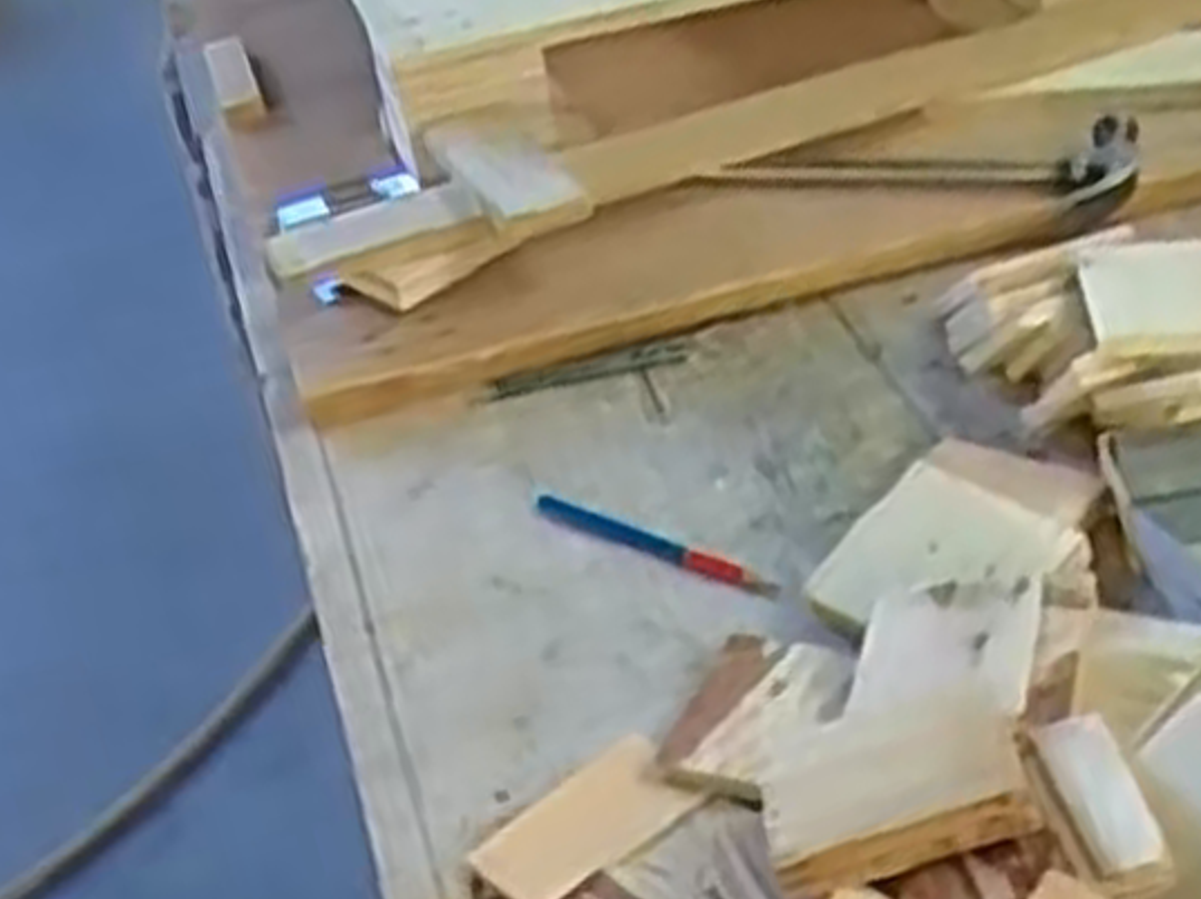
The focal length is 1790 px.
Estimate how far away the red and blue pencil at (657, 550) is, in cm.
81.4
